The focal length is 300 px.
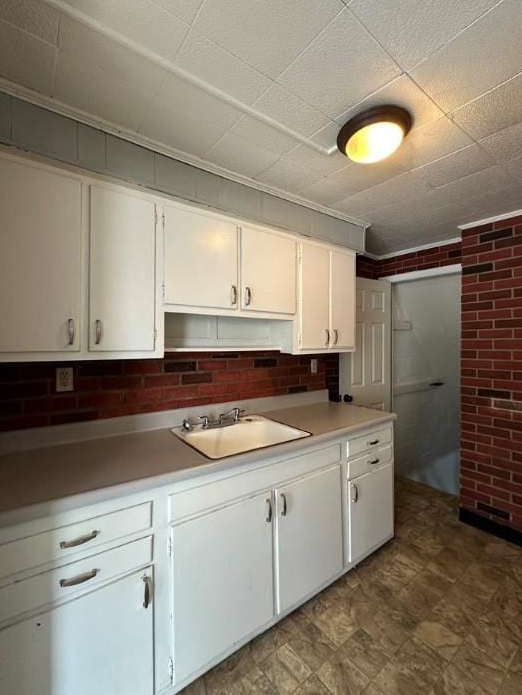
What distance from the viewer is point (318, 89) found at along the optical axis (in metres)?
1.14

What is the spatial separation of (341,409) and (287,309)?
919mm

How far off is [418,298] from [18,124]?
362 centimetres

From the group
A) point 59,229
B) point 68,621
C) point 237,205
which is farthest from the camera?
point 237,205

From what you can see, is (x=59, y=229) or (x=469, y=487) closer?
(x=59, y=229)

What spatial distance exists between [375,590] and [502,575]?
2.81 feet

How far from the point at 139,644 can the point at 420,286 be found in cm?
368

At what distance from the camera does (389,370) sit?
10.2 ft

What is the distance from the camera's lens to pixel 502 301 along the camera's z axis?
230cm

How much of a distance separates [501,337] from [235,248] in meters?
2.14

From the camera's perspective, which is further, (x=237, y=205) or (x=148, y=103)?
(x=237, y=205)

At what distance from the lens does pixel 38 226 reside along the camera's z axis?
1.19 metres

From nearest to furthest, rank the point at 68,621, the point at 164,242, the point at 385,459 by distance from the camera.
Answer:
the point at 68,621 < the point at 164,242 < the point at 385,459

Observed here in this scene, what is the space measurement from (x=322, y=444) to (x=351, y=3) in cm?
176

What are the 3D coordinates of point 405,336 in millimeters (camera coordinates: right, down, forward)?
(1639, -122, 3402)

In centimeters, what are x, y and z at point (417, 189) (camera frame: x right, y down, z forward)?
(99, -100, 189)

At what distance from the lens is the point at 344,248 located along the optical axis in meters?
2.28

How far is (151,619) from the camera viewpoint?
1.18 meters

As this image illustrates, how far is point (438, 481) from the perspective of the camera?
3.71 meters

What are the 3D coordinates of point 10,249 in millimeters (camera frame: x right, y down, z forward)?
(-948, -371, 1146)

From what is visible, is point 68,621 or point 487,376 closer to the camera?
point 68,621

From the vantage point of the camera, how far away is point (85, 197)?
1291 millimetres

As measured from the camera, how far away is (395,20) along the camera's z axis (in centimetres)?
89
